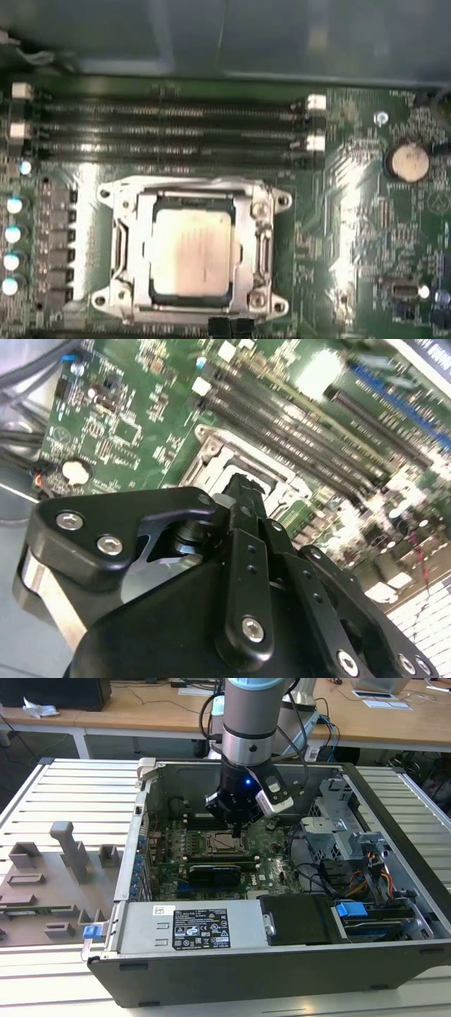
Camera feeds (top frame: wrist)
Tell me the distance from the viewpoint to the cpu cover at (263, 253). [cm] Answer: 21.3 cm
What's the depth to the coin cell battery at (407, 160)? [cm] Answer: 22.2 cm
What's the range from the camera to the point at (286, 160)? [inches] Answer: 8.7 in
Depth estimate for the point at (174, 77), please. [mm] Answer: 222 mm
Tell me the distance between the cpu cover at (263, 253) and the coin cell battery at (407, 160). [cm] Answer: 9.0 cm
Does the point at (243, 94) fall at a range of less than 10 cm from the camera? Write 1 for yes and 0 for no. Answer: 0
